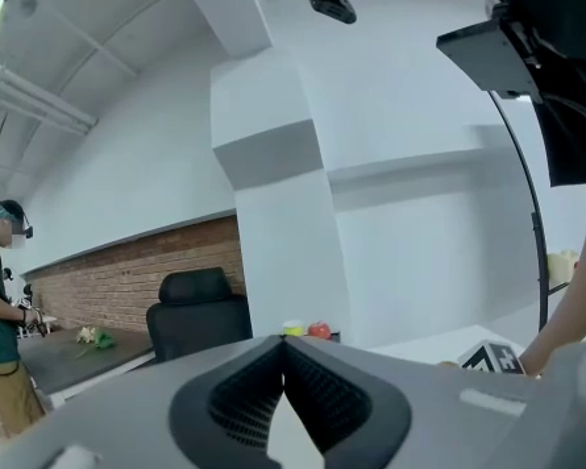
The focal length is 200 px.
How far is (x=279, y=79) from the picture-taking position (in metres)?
0.72

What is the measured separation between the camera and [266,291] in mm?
796

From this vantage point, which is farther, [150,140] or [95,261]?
[95,261]

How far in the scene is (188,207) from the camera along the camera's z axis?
3.244 feet

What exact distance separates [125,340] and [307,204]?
1.38 meters

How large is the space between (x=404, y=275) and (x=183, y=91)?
1777mm

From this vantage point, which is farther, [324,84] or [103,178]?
[103,178]

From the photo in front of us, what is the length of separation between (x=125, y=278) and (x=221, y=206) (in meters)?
1.07

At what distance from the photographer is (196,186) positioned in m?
0.99

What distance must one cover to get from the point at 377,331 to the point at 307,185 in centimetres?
75.6

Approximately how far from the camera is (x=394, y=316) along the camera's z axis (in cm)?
86.1

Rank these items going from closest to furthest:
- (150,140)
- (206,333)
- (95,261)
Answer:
1. (206,333)
2. (150,140)
3. (95,261)

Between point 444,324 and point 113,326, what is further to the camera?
point 113,326

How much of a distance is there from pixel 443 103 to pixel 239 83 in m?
0.98

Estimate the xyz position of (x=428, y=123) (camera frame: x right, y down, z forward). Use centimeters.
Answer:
(63.0, -51.5, 76.6)

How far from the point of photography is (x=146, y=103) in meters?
1.20

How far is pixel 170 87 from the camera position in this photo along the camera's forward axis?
1.16m

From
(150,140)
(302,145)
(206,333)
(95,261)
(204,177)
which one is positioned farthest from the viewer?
(95,261)

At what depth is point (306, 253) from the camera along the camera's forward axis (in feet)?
2.56

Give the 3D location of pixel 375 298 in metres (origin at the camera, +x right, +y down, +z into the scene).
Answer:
(0.395, 0.301, 0.889)

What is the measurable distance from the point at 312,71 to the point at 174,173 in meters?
0.97

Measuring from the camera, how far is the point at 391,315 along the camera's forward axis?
2.835ft

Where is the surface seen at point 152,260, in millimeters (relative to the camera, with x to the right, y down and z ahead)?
(-957, 172, 1173)
